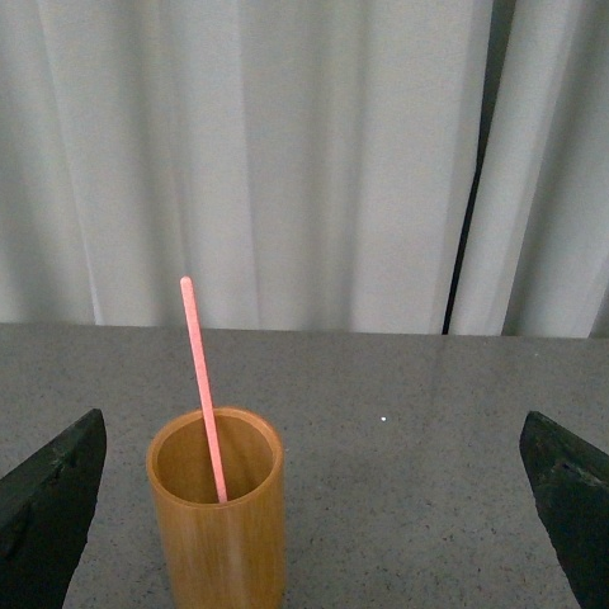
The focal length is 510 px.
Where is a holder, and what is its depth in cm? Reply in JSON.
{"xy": [217, 520], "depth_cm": 26.6}
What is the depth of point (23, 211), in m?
0.636
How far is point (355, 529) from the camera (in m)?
0.397
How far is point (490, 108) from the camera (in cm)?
53.7
